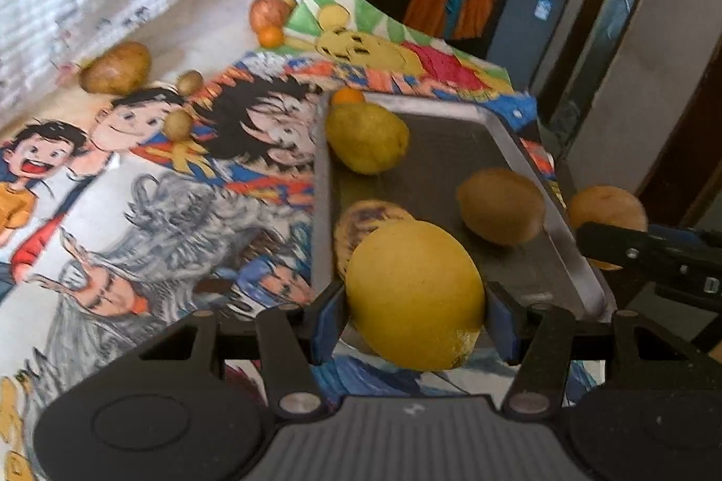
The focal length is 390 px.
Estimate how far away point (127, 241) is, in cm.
18.2
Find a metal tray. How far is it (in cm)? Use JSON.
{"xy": [564, 246], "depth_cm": 29.1}
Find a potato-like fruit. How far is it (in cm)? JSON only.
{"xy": [116, 67], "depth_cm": 26.4}
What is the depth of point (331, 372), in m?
0.17
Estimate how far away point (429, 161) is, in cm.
34.7
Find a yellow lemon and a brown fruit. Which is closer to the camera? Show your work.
Yellow lemon: pixel (416, 295), depth ≈ 12.7 cm
Brown fruit: pixel (501, 205), depth ≈ 26.5 cm
Depths: 12.7 < 26.5
Closer to the camera: yellow lemon
